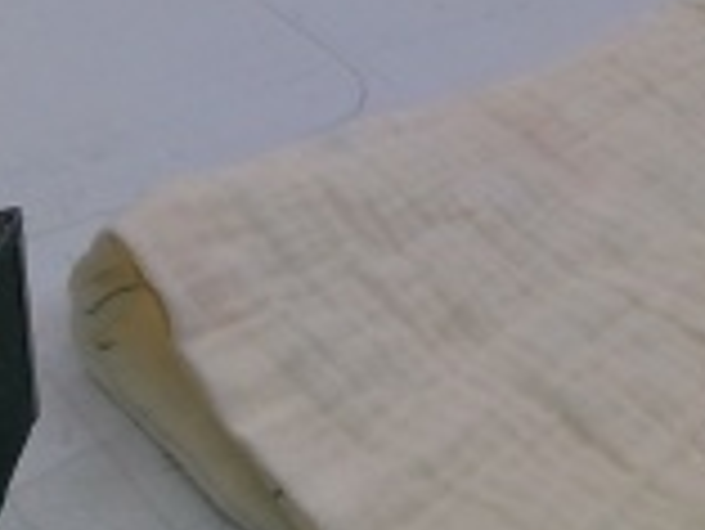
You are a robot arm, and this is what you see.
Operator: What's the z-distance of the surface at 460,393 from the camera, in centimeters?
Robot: roughly 20.6 cm
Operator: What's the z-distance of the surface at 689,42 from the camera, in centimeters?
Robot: roughly 35.0 cm
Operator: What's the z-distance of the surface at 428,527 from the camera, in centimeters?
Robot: roughly 18.1 cm
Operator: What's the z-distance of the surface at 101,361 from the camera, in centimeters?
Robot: roughly 18.6 cm
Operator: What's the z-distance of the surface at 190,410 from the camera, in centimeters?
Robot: roughly 17.5 cm
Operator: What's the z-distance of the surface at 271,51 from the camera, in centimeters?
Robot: roughly 30.4 cm
